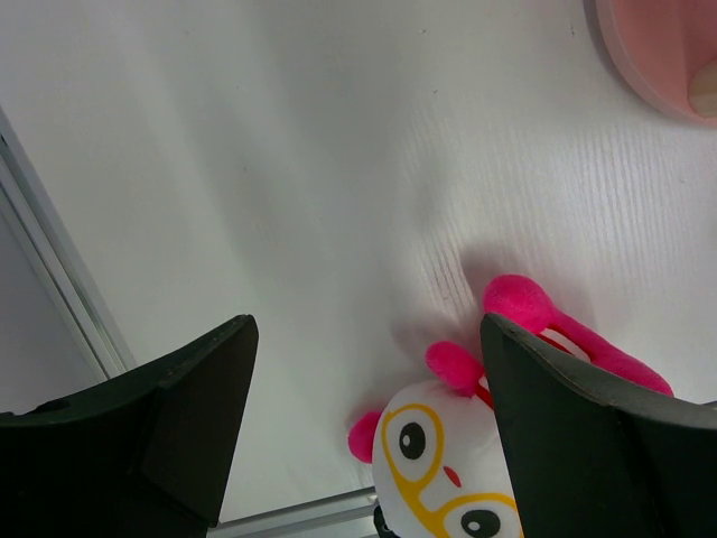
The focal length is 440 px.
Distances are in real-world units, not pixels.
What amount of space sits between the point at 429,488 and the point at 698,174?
0.25 metres

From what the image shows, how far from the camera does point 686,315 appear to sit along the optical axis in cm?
29.6

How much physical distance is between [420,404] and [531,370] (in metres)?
0.19

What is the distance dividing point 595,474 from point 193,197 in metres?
0.27

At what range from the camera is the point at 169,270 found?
301 millimetres

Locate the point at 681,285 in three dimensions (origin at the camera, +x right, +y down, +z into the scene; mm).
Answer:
(213, 10, 290)

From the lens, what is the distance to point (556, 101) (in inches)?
10.26

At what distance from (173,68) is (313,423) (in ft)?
0.85

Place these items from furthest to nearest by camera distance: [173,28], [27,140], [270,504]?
[270,504]
[27,140]
[173,28]

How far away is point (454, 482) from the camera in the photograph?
9.49 inches

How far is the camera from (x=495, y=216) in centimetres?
28.2

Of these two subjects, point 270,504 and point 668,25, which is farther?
point 270,504

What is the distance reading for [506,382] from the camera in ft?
0.40

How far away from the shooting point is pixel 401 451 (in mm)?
267

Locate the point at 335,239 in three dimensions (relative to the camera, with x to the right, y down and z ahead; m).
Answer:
(-0.019, -0.020, 0.290)

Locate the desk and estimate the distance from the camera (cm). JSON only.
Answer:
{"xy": [281, 167], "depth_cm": 27.9}

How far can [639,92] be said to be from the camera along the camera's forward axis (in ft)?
0.82

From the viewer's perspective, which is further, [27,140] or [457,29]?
[27,140]
